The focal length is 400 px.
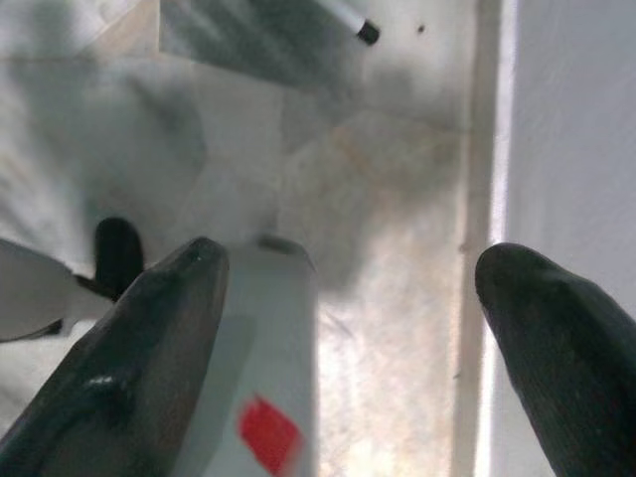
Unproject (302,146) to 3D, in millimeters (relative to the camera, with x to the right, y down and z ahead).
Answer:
(-22, -136, 631)

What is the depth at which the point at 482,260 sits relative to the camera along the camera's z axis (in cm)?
10.0

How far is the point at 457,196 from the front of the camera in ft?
2.10

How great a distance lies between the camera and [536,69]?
50.2cm

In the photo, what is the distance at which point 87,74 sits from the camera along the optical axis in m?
0.62

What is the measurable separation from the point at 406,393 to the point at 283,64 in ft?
1.82

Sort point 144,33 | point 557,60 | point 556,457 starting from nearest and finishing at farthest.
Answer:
point 556,457 < point 557,60 < point 144,33

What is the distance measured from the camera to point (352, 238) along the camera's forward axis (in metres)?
0.64

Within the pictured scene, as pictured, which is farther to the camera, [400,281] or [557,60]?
[400,281]

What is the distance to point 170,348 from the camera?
0.07m

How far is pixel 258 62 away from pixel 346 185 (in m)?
0.23

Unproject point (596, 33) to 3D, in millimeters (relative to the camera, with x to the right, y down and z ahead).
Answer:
(275, -197, 397)

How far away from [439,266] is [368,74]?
32.3 centimetres

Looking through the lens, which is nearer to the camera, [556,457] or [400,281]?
[556,457]

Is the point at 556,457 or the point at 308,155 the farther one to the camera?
the point at 308,155

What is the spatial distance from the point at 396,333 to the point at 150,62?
1.869ft

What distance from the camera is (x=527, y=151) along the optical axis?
52.0cm

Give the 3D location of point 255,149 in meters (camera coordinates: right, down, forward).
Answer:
(-0.094, -0.131, 0.629)

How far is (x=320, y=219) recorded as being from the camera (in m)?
0.64

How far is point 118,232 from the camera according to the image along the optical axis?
2.039 feet

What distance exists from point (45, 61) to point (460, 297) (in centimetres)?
74.2

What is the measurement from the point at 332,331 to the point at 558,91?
44.3cm

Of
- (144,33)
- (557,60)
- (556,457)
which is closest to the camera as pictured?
(556,457)
